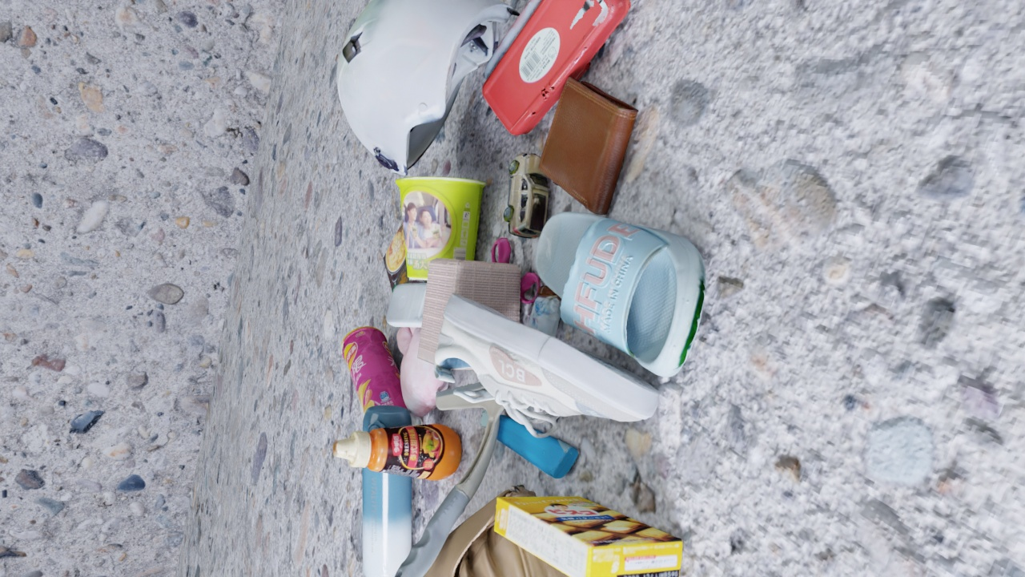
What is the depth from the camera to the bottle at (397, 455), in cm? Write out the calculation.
Edges: (332, 452), (461, 452)
Physical span across the line of sight ≈ 15.1 cm
Apparent span = 461 − 332 = 129 px
Focal length ≈ 730 px
Distance = focal length × physical span / apparent span = 730 × 15.1 / 129 = 85.4 cm
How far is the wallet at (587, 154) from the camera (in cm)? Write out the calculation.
Edges: (605, 92), (572, 198)
Physical span across the line of sight ≈ 10.6 cm
Apparent span = √((605 − 572)² + (198 − 92)²) = 111 px
Distance = focal length × physical span / apparent span = 730 × 10.6 / 111 = 69.7 cm
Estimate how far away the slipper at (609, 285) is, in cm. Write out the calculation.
Edges: (537, 239), (699, 319)
Physical span across the line of sight ≈ 15.3 cm
Apparent span = √((699 − 537)² + (319 − 239)²) = 181 px
Distance = focal length × physical span / apparent span = 730 × 15.3 / 181 = 61.7 cm
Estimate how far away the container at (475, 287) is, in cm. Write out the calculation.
Edges: (434, 259), (434, 363)
Physical span across the line of sight ≈ 11.0 cm
Apparent span = 363 − 259 = 104 px
Distance = focal length × physical span / apparent span = 730 × 11.0 / 104 = 77.2 cm
